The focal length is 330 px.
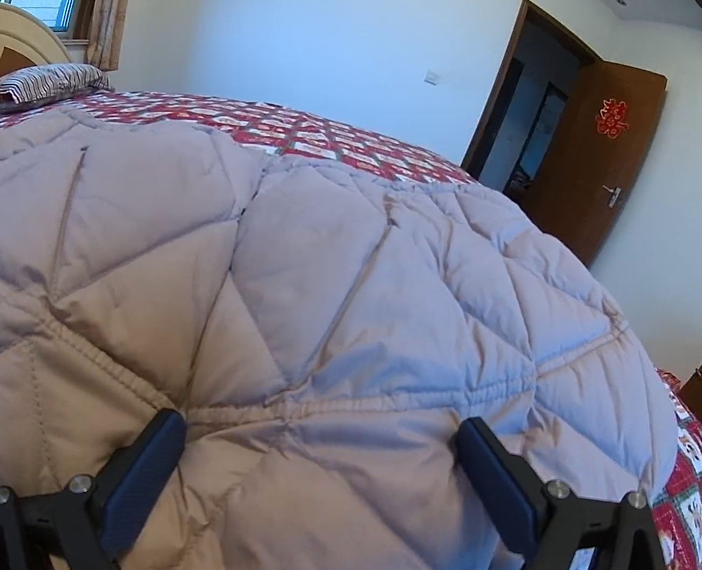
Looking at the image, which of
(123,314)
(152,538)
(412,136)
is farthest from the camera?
(412,136)

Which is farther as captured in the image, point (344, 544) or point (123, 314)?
point (123, 314)

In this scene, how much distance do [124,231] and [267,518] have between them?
116 millimetres

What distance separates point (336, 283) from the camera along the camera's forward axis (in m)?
0.13

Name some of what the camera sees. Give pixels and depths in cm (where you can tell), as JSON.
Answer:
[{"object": "large pale lilac quilted coat", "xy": [305, 290], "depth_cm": 12.2}, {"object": "open brown door", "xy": [582, 160]}]

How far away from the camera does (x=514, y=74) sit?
3.09 metres

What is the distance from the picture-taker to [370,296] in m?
0.13

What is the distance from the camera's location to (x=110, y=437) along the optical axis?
0.07 metres

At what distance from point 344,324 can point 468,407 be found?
2.17 inches

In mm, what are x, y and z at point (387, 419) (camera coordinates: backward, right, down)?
(-98, 12, 42)

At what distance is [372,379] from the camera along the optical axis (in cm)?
10.4

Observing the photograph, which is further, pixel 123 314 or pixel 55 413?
pixel 123 314

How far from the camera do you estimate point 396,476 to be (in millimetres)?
88

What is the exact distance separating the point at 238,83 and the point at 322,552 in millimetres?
2269

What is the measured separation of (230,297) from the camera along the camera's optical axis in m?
0.12

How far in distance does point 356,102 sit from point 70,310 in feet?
7.31

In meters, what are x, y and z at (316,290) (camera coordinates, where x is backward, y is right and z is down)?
(-0.122, -0.013, 0.002)

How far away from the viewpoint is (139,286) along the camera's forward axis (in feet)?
0.33
